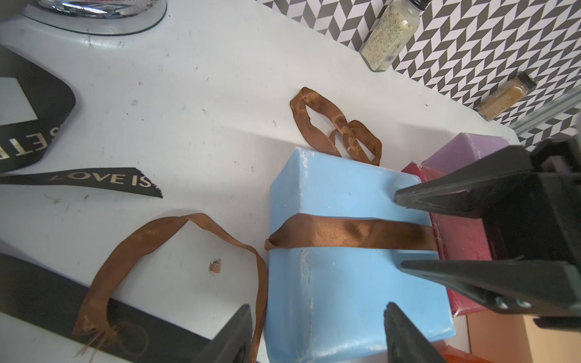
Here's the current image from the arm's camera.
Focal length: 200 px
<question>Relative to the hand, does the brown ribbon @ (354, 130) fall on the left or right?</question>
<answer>Right for the brown ribbon @ (354, 130).</answer>
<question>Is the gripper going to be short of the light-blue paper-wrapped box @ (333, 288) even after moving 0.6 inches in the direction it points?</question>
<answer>Yes.</answer>
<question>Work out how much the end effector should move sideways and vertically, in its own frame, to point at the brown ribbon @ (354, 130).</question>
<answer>In gripper coordinates, pointing the fingers straight at the brown ribbon @ (354, 130) calls for a shift of 8.1 centimeters to the right and 2.2 centimeters up.</answer>
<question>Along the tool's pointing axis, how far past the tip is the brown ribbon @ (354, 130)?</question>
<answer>25.4 centimeters ahead.</answer>
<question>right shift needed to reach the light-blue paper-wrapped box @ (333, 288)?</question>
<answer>Yes.</answer>
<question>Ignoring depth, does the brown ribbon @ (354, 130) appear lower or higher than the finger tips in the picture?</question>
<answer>In the picture, the brown ribbon @ (354, 130) appears higher than the finger tips.</answer>
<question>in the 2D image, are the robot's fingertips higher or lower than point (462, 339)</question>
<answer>The robot's fingertips are higher in the 2D image.</answer>
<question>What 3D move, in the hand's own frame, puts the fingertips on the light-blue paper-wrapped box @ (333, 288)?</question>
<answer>It's 2.0 centimeters to the right, 2.2 centimeters down and 2.6 centimeters forward.</answer>
